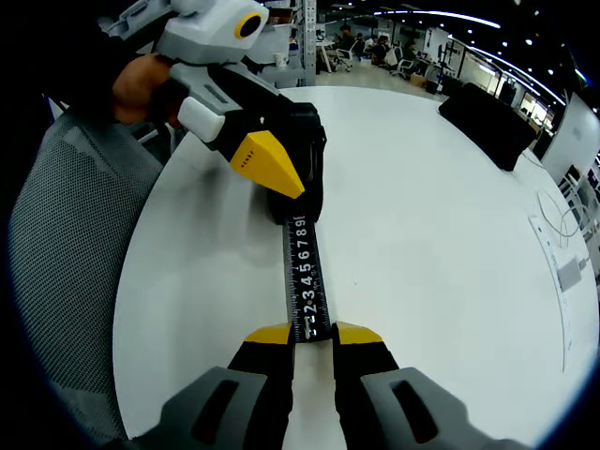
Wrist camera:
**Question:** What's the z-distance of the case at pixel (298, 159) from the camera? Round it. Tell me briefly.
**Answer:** About 13 centimetres.

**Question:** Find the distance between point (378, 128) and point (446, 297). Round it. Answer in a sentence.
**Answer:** That's roughly 26 centimetres.

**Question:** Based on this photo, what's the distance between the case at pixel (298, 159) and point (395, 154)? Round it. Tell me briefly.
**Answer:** Estimated: 17 centimetres.

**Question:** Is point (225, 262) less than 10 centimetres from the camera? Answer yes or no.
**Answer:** No.

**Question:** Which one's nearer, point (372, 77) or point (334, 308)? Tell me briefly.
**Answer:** Point (334, 308), by the look of it.

